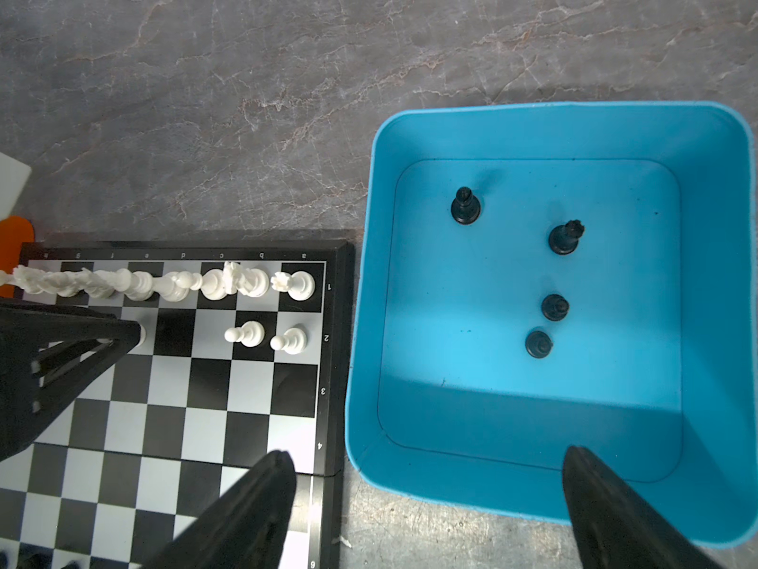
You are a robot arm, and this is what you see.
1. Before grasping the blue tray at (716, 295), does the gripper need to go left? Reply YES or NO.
NO
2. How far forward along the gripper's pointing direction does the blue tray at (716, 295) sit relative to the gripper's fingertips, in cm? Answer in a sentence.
The fingertips would draw even with the blue tray at (716, 295) after a forward move of 7.6 cm.
